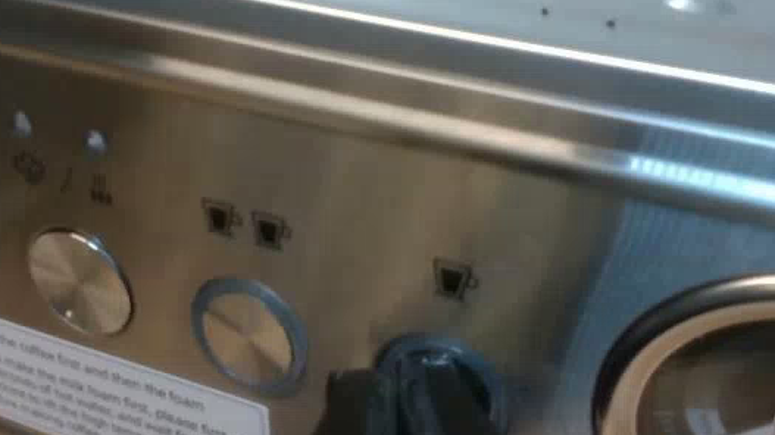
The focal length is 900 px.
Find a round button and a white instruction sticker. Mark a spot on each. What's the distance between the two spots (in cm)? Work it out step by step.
Round button: at (78, 278), depth ≈ 14.3 cm
White instruction sticker: at (180, 429), depth ≈ 15.0 cm
Difference across the image ≈ 2.9 cm
Depth difference = 15.0 − 14.3 = 0.7 cm
Straight-line distance = √(difference across the image² + depth difference²) = √(2.9² + 0.7²) = 3.0 cm
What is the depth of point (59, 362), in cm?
15.5
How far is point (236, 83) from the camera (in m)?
0.116
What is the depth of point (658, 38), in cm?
10.9
